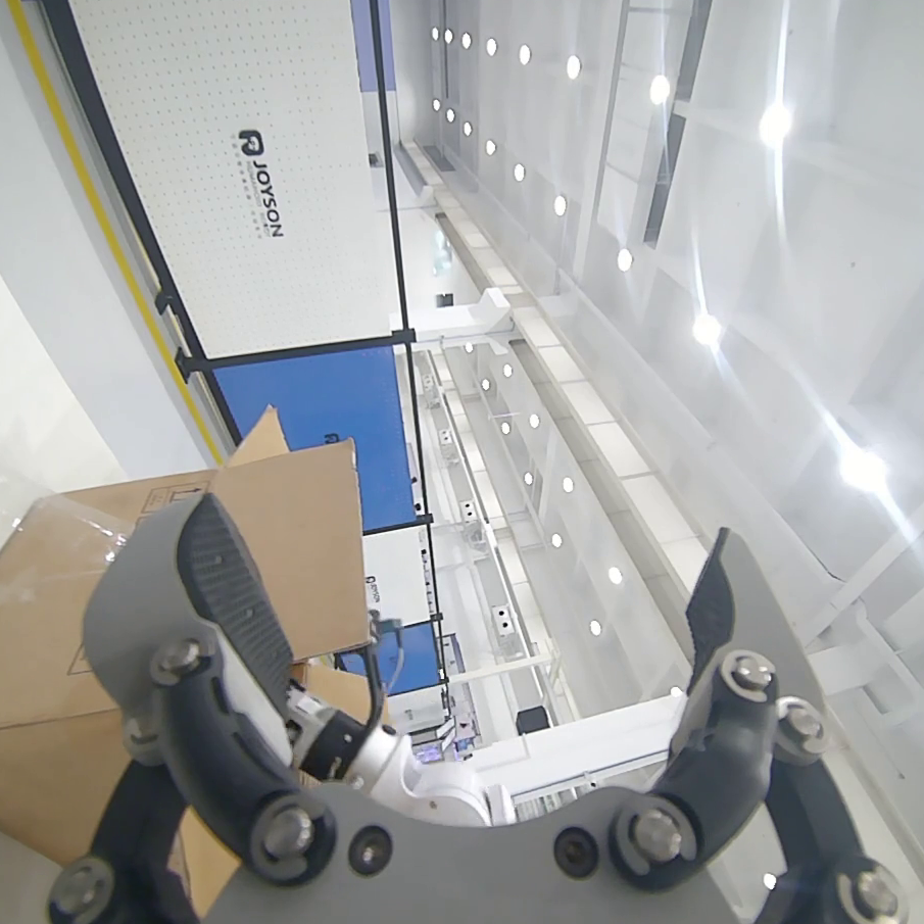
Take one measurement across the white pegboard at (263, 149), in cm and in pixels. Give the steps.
True span ≈ 93.0 cm
Edge pixels: (131, 171), (364, 134)
Span in pixels = √((364 − 131)² + (171 − 134)²) = 236 px
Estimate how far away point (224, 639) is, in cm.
8.7
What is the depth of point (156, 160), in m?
1.816
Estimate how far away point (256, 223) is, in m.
2.070
